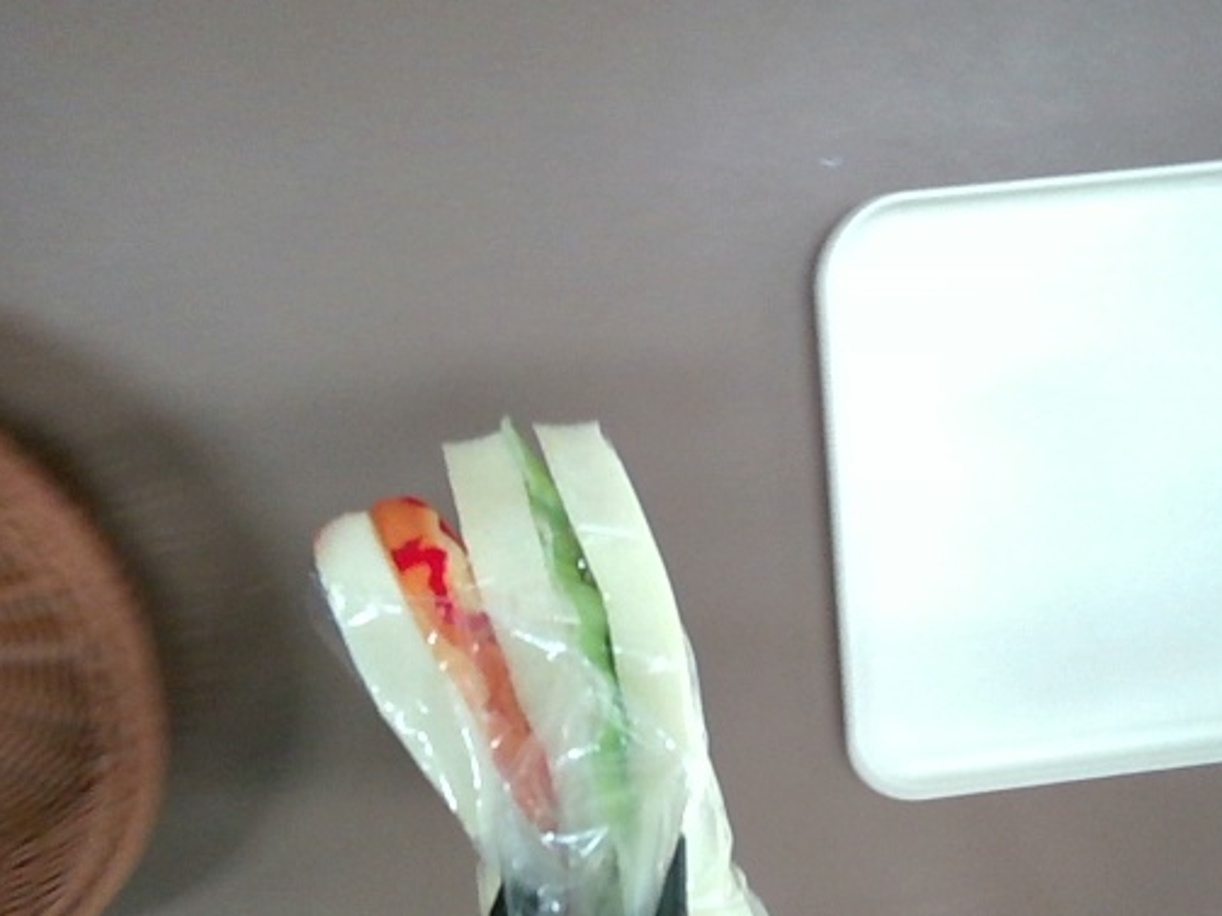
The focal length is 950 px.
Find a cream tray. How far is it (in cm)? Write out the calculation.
Pixel: (1160, 450)
Endpoints: (1145, 170), (1207, 765)
Apparent span = sqrt((1207 - 1145)^2 + (765 - 170)^2) = 598 px
Actual span ≈ 27.5 cm
Depth = focal length * actual span / apparent span = 950 * 27.5 / 598 = 43.7 cm
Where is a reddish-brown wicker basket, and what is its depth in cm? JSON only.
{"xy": [32, 715], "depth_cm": 39.4}
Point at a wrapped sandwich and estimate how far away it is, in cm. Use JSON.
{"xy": [521, 669], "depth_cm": 14.5}
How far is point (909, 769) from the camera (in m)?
0.443
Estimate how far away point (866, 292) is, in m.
0.376
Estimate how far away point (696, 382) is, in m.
0.385
